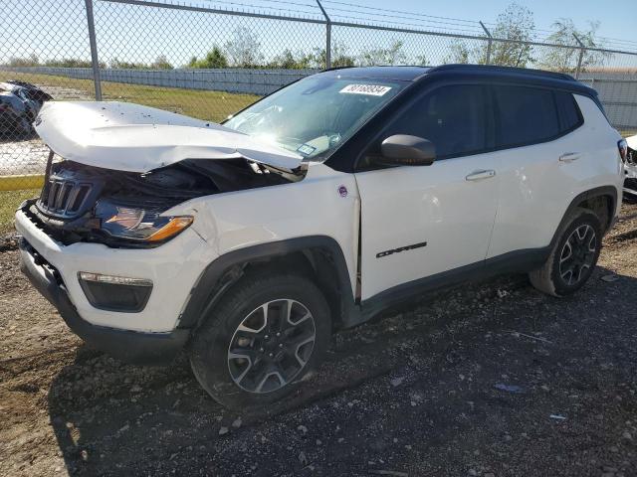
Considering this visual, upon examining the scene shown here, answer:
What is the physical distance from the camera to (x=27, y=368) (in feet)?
10.3

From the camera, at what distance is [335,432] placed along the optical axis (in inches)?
105

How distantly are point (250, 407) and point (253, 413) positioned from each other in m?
0.04

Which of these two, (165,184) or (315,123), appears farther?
(315,123)

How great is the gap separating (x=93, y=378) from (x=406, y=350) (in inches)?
78.6

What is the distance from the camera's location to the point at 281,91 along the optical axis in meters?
3.99

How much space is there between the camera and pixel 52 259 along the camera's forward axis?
2.44 m

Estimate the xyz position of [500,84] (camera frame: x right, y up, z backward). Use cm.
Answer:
(128, 108, -360)

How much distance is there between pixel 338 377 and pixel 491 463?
1.01 m

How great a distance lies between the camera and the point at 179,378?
307 centimetres

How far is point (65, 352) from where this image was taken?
3301mm

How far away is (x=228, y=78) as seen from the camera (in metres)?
12.3

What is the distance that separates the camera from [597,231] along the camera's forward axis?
14.4 ft

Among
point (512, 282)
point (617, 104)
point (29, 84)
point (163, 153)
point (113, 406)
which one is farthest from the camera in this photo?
point (617, 104)

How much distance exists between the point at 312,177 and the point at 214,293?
778 mm

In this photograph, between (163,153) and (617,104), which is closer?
(163,153)

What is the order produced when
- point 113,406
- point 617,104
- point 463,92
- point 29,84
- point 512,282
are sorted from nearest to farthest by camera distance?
point 113,406 < point 463,92 < point 512,282 < point 29,84 < point 617,104

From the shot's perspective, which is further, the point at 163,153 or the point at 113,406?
the point at 113,406

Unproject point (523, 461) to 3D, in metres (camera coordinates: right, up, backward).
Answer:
(1.00, -1.09, -2.50)

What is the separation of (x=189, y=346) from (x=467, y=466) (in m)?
1.48

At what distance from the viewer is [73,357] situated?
3246 millimetres

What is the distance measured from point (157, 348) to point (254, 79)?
9.38 m

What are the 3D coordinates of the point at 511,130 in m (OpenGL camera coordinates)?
(1.37, 0.77, -3.62)
